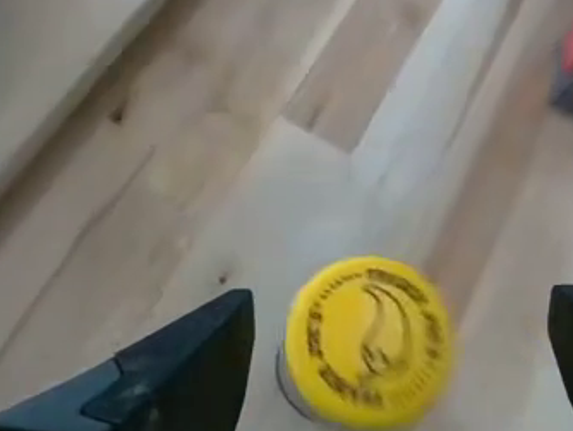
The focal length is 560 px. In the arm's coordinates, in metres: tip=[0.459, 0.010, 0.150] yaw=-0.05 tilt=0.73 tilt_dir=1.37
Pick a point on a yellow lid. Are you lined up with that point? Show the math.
Yellow lid: pixel (369, 328)
Spot straight below the gripper: (360, 344)
Error right in the picture: about 0.002 m
Error up in the picture: about 0.004 m
Picture right, in the arm's axes = (cos(yaw), sin(yaw)) = (cos(-0.05), sin(-0.05)) = (0.999, -0.050)
Picture up, in the arm's axes = (-sin(yaw), cos(yaw)) = (0.050, 0.999)
Move = error right * picture right + error up * picture up = 0.002 * (0.999, -0.050) + 0.004 * (0.050, 0.999) = (0.002, 0.004) m
Target = tip + move = (0.459, 0.010) + (0.002, 0.004) = (0.461, 0.014) m
Distance to move = sqrt(0.002^2 + 0.004^2) = 0.004 m
Lined up (within 0.02 m)? 0.004 < 0.02, so yes
